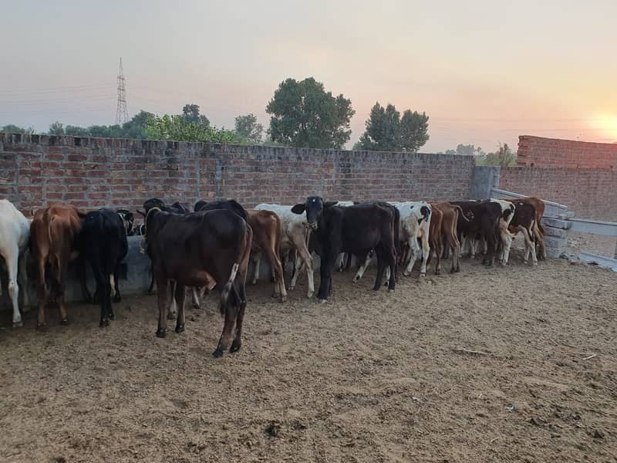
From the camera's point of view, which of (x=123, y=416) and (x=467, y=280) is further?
(x=467, y=280)

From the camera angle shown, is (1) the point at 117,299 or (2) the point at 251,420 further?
(1) the point at 117,299

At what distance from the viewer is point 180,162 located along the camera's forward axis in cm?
796

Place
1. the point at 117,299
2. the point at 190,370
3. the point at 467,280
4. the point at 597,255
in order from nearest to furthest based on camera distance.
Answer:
the point at 190,370 → the point at 117,299 → the point at 467,280 → the point at 597,255

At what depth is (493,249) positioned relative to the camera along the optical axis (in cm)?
888

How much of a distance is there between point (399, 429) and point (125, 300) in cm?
433

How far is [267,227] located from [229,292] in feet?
6.54

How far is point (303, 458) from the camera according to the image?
285 centimetres

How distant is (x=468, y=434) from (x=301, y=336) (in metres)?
2.29

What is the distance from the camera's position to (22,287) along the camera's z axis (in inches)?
210

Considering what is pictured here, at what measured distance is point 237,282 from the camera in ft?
15.0

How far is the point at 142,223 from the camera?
24.2ft

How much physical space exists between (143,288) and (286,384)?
338cm

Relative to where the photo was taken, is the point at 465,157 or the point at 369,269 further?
the point at 465,157

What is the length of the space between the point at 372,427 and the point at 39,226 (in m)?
4.23

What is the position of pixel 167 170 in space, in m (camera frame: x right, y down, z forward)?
(-2.60, -1.12, 7.85)

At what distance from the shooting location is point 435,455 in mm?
2906

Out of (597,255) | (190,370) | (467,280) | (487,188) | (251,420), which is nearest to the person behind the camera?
(251,420)

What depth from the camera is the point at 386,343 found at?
487cm

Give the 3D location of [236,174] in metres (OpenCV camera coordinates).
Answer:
(-1.48, -1.18, 8.73)

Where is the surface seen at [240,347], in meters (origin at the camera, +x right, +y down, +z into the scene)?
(-0.74, 1.25, 4.58)

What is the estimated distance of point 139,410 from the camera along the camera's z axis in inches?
133

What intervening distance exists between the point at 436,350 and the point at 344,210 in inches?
109
